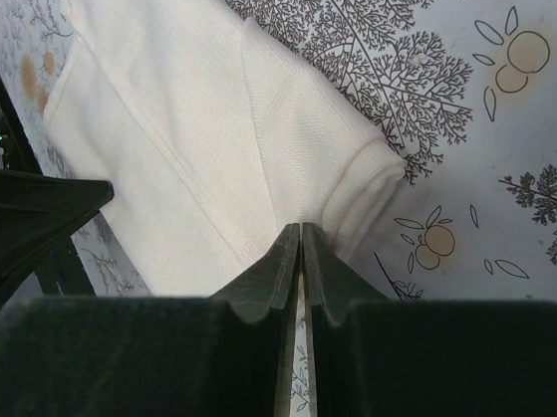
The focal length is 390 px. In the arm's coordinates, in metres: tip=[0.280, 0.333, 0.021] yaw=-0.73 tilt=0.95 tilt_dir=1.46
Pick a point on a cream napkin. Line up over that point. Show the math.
Cream napkin: pixel (223, 142)
Going straight down, the gripper lands at: (318, 227)
Gap right in the picture: about -0.044 m
Gap up in the picture: about 0.032 m
Picture right, in the arm's axes = (cos(yaw), sin(yaw)) = (cos(-0.73), sin(-0.73)) = (0.745, -0.667)
Picture up, in the arm's axes = (-sin(yaw), cos(yaw)) = (0.667, 0.745)
Move = gap right * picture right + gap up * picture up = -0.044 * (0.745, -0.667) + 0.032 * (0.667, 0.745) = (-0.011, 0.053) m
New position = tip + move = (0.280, 0.333) + (-0.011, 0.053) = (0.269, 0.386) m
Length of the move = sqrt((-0.011)^2 + 0.053^2) = 0.054 m
Lined up before the move (within 0.02 m)? 0.054 >= 0.02, so no
